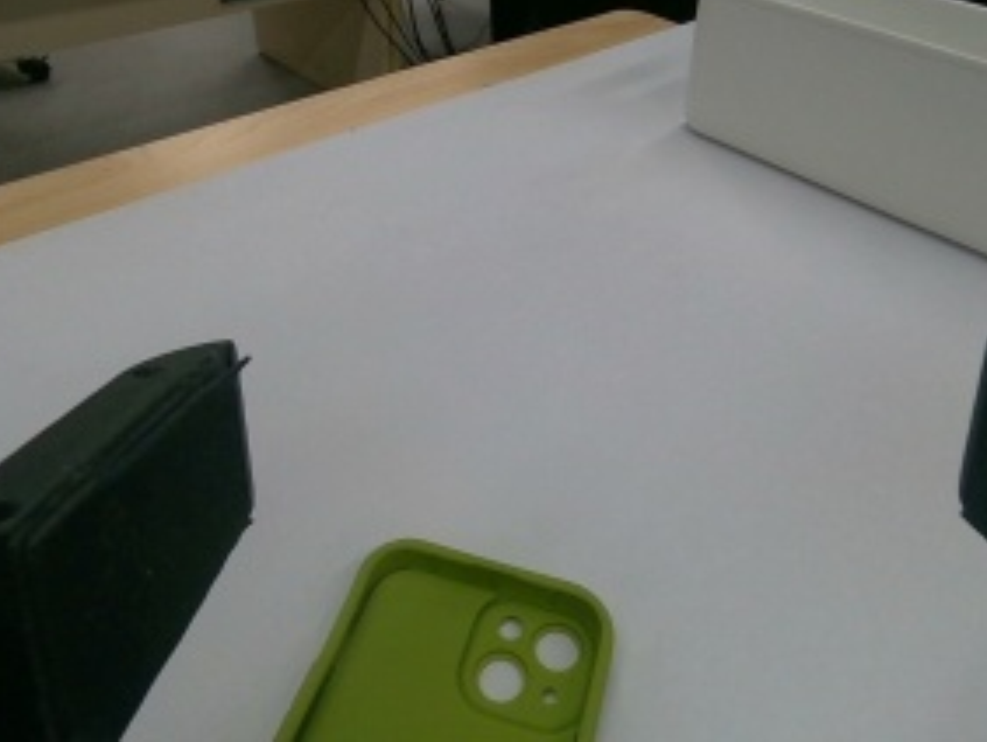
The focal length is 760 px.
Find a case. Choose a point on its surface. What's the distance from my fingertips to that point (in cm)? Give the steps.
Where the fingertips would meet: pixel (591, 371), depth ≈ 11.4 cm
Case: pixel (460, 656), depth ≈ 21.3 cm
Forward = object depth − fingertip depth = 21.3 − 11.4 = 9.9 cm
Right of the fingertips ≈ -2.8 cm
Down from the fingertips ≈ 8.7 cm
Total distance = √(forward² + right² + down²) = √(9.9² + (-2.8)² + 8.7²) = 13.5 cm
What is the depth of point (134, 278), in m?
0.335
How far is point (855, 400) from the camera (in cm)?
30.6
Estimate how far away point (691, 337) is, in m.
0.329
